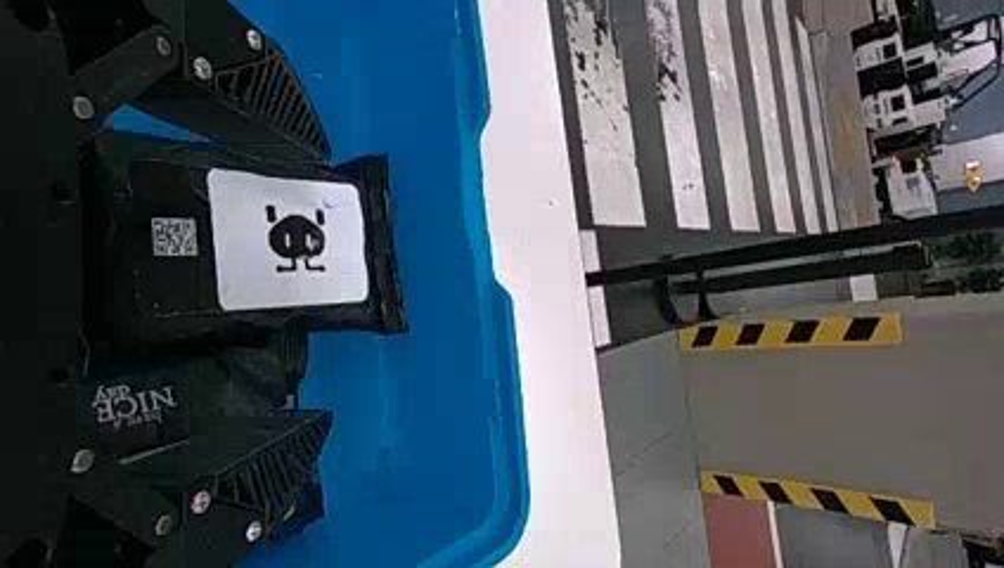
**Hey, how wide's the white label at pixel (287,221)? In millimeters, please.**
Approximately 65 mm

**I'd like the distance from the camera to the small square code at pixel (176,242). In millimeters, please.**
Approximately 180 mm

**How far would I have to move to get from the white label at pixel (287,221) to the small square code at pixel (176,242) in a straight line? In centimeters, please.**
Approximately 4.3 cm

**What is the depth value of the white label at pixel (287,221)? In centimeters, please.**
Approximately 21.3 cm

